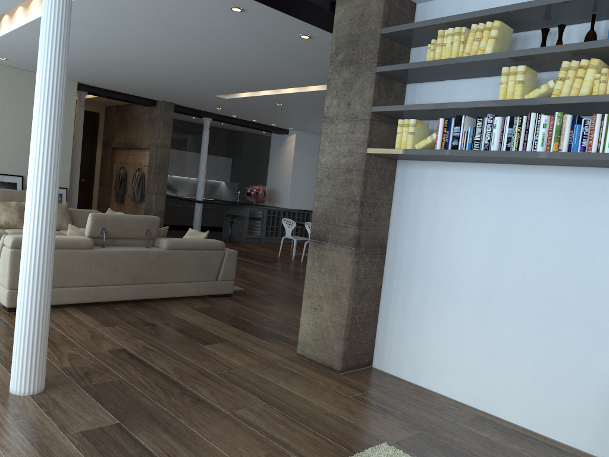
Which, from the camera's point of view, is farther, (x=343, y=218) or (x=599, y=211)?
(x=343, y=218)

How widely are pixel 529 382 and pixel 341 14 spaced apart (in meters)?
3.10

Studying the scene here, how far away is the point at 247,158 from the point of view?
15.7 m

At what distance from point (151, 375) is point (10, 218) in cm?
531

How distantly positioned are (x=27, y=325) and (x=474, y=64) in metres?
3.26

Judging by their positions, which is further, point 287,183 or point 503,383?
point 287,183

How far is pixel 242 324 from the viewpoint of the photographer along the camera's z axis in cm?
536

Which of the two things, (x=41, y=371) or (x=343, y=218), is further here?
(x=343, y=218)

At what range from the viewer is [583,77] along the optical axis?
9.90 feet

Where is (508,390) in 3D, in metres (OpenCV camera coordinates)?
(1.39, 1.10, 3.60)

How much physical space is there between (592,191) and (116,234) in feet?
14.7

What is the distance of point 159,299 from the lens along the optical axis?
602cm

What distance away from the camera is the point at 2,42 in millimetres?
7324

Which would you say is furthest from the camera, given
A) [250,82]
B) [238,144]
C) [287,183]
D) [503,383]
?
[238,144]

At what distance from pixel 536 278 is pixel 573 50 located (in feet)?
4.69

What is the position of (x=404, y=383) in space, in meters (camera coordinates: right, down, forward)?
(0.78, 1.21, 4.12)

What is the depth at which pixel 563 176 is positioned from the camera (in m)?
3.39

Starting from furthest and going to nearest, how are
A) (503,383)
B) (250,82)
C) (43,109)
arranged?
(250,82) → (503,383) → (43,109)

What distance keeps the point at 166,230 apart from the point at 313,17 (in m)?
3.02

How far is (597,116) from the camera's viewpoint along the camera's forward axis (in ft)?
9.59

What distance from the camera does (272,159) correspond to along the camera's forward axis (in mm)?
14505

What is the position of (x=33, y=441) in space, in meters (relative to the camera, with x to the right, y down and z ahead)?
(-1.36, 1.07, 2.65)

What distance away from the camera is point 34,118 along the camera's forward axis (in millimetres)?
3078
